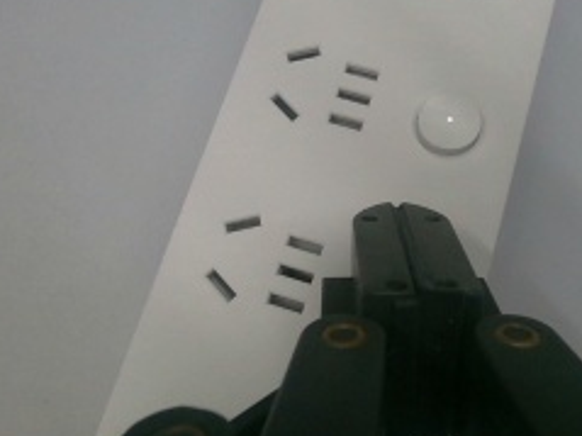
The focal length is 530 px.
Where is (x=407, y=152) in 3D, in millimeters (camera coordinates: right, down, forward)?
(26, -14, 115)

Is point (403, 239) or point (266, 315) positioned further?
point (266, 315)

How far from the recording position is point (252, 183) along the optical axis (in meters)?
0.117

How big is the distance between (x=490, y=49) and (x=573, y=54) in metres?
0.049

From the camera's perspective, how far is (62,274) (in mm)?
150

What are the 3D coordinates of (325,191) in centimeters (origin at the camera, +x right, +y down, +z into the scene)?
(0.8, -0.6, 11.5)

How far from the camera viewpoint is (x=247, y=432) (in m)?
0.063

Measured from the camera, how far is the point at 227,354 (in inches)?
4.30

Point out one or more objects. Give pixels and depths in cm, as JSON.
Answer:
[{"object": "round buttons", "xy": [449, 123], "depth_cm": 11.4}, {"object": "strip", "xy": [334, 132], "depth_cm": 11.8}]

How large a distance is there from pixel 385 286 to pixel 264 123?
6.0 cm

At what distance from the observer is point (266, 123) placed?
0.394ft

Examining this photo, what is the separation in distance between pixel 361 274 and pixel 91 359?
0.315ft

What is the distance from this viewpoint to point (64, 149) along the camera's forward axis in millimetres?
158

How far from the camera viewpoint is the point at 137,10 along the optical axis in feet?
0.547

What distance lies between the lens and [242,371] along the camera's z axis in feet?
0.354

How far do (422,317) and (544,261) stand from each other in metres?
0.083

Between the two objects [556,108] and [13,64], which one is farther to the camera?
[13,64]
